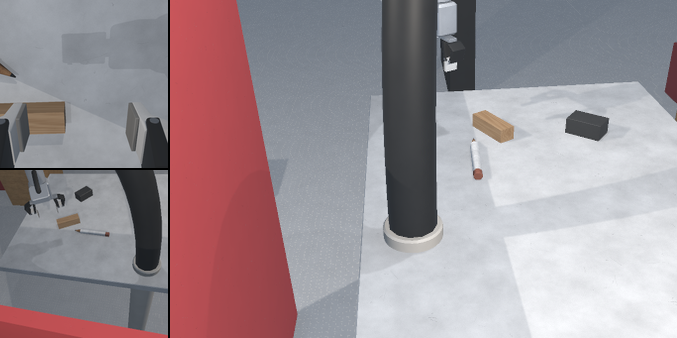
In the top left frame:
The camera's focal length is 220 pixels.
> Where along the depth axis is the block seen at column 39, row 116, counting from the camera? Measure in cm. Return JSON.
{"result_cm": 27.0}
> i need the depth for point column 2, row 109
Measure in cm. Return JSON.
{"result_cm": 27.7}
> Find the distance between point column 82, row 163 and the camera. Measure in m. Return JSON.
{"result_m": 0.340}
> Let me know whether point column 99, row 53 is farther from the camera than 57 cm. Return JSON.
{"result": false}
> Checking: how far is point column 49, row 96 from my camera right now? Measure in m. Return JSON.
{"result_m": 0.291}
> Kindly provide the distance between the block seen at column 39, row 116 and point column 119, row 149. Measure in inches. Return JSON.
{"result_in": 5.4}
